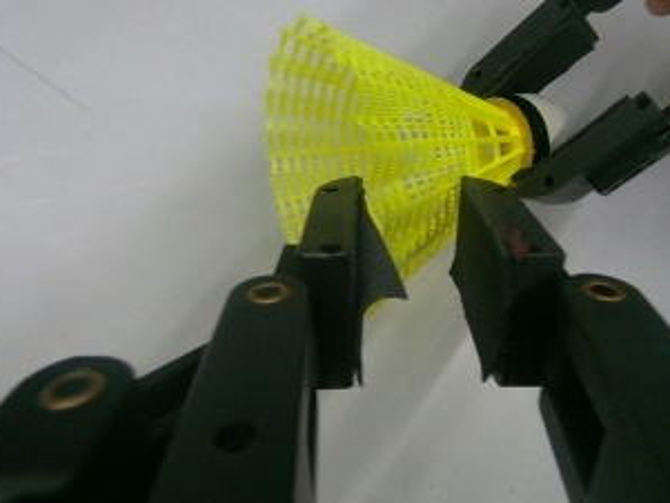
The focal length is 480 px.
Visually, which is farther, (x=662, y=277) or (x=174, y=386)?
(x=662, y=277)

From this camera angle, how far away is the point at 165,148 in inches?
6.35

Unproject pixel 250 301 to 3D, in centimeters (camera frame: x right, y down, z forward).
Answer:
(-1.2, 0.7, 7.0)

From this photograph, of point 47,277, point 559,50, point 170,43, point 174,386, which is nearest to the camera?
point 174,386

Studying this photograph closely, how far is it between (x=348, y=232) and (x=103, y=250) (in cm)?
9.9

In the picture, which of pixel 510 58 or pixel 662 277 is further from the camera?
pixel 662 277

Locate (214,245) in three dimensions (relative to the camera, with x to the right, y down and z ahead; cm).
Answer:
(-3.6, -0.2, 15.1)

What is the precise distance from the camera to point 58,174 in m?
0.156

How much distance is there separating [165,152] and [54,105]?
3.9cm

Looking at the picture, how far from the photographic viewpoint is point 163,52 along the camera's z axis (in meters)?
0.174

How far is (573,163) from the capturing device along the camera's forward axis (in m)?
0.112

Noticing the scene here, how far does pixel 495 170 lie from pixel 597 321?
66mm

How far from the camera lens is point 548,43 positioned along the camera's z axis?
12.0 cm

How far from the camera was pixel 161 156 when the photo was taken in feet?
0.526

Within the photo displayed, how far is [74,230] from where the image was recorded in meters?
0.151

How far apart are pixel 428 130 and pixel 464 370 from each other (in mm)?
72

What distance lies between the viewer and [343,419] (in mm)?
135

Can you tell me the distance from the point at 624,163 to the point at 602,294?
0.206ft

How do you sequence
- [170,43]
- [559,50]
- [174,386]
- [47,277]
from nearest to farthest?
[174,386] < [559,50] < [47,277] < [170,43]

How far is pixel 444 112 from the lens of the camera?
0.377 feet

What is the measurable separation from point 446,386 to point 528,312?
0.249ft

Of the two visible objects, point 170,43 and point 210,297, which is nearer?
point 210,297

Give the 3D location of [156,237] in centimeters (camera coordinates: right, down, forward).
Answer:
(-5.3, -0.4, 15.1)
